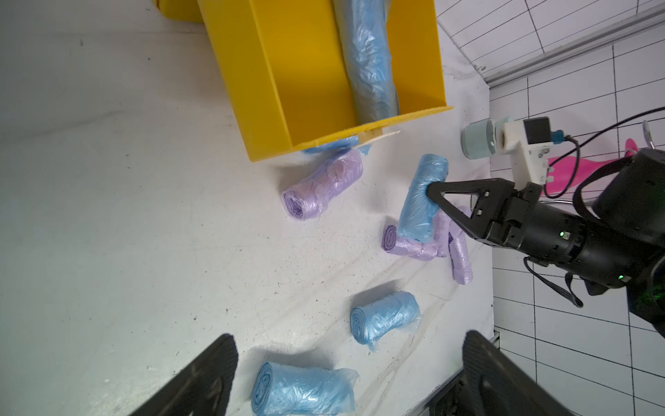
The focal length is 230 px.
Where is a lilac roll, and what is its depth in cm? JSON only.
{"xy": [306, 198], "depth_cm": 22.9}
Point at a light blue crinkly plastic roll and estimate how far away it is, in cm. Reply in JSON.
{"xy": [389, 314], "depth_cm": 30.8}
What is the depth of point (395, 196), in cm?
38.2
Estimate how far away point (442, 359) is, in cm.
46.5
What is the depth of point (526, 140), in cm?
26.5
